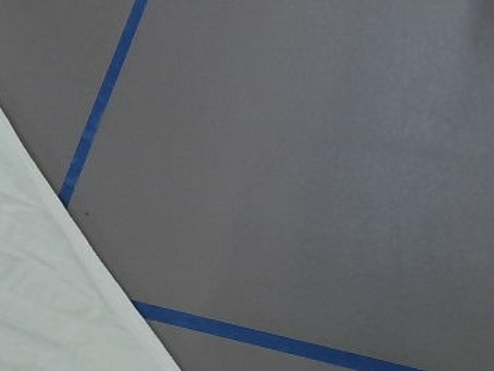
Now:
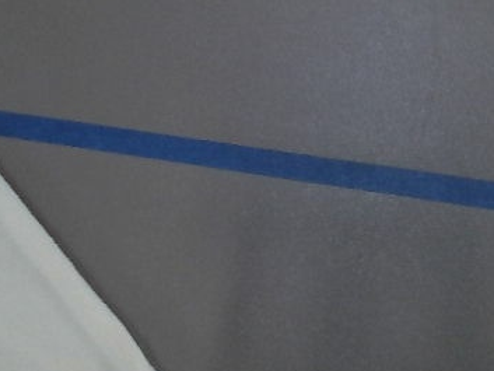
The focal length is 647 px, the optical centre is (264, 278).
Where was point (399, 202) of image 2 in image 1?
out of view
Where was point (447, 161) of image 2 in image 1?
[398, 356]
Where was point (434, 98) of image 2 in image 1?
[395, 317]
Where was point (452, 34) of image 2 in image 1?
[409, 277]
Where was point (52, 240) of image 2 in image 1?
out of view
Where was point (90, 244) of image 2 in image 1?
out of view
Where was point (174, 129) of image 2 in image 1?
[256, 327]
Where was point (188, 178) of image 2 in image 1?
[263, 357]
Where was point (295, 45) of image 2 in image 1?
[323, 278]
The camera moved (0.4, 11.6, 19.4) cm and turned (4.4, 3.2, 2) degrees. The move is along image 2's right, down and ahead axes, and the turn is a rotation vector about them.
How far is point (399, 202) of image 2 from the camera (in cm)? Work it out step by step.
Same point in image 1: out of view, so can't triangulate
Depth by eye ≈ 20.9 cm
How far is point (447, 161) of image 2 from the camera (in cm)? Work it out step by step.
Same point in image 1: (398, 356)
Lens distortion: small
Without the rotation = (398, 356) rotated by (-4.4, -3.2, -2) degrees = (366, 402)
Parallax in y = 402 - 161 = 241 px
Pixels from centre = 402 - 278 = 124 px
Depth = (focal length * move down - pixels from centre * move ahead) / parallax = (647 * 11.6 - 124 * 19.4) / 241 = (7505.2 - 2405.6) / 241 = 5099.6 / 241 = 21.2 cm
